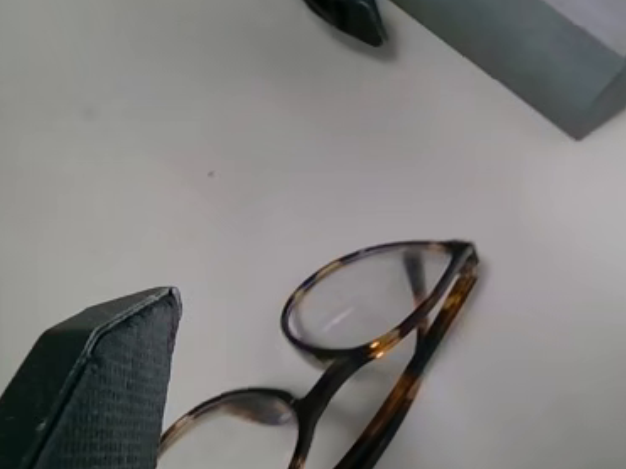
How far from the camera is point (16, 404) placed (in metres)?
0.065

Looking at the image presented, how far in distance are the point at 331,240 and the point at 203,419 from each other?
7.2 cm

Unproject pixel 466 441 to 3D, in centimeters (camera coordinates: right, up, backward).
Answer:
(4.1, -5.6, -17.4)

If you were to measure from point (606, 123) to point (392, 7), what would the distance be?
10.8 centimetres

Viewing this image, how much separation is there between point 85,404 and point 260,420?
0.114 metres

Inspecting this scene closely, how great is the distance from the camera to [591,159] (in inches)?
9.89

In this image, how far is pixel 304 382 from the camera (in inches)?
7.32

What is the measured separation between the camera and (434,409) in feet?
0.594

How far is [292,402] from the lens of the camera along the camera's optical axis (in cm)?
18.0

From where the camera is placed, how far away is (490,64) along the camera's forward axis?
10.84 inches

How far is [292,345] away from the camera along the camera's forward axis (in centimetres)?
19.3

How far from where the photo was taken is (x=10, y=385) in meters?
0.067

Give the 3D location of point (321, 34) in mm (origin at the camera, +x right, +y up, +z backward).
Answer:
(4, 86, -292)

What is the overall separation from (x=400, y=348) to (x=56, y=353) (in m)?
0.135

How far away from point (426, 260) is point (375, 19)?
10.6cm

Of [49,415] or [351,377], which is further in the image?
[351,377]

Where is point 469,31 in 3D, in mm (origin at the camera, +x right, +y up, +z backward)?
(65, 84, -275)

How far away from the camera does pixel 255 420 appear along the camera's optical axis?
0.582 feet

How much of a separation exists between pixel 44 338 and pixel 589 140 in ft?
0.772
